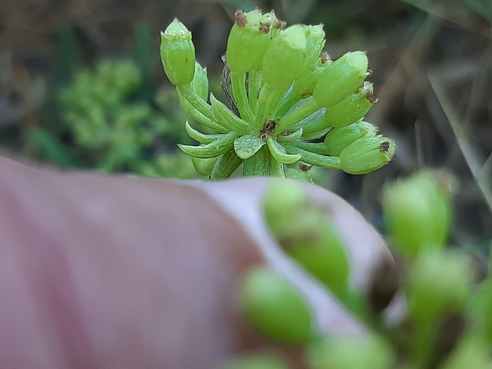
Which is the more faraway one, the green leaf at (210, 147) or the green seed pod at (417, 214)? The green leaf
